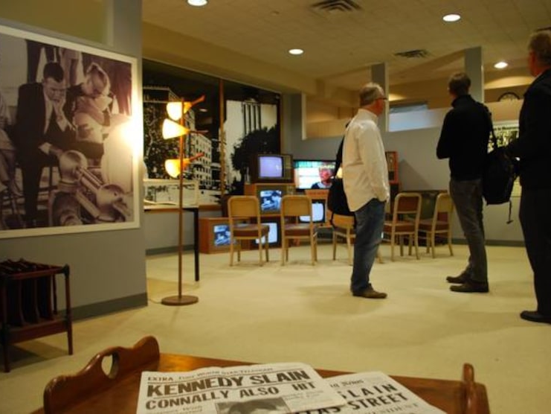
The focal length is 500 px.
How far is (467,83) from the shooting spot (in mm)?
4043

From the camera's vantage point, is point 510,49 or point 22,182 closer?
point 22,182

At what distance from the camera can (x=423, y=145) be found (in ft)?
27.8

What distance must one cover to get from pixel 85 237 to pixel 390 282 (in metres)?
2.67

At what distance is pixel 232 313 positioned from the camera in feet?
11.6

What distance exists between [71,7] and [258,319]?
379 cm

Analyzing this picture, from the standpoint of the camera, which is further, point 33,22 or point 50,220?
point 33,22

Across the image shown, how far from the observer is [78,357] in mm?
2699

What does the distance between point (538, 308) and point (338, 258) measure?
3.56 meters

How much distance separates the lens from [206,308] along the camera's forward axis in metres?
3.73

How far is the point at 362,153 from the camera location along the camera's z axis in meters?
3.71

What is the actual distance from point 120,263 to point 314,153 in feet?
21.5

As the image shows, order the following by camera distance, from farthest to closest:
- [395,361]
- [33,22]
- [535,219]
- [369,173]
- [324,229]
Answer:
[324,229]
[33,22]
[369,173]
[535,219]
[395,361]

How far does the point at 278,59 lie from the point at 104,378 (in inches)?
320

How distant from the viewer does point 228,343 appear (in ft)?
9.26

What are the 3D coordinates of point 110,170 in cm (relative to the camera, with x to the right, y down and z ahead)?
(-120, -27, 365)

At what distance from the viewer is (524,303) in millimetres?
3597

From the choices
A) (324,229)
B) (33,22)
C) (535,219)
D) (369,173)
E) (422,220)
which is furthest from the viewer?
(324,229)

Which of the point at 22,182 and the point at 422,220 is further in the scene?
the point at 422,220

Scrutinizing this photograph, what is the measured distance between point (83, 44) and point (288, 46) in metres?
4.88

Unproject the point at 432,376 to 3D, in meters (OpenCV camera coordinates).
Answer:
(0.71, 0.77, 2.24)

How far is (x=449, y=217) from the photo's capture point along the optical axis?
21.4 feet

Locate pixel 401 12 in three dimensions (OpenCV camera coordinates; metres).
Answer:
(1.67, -2.57, 6.55)
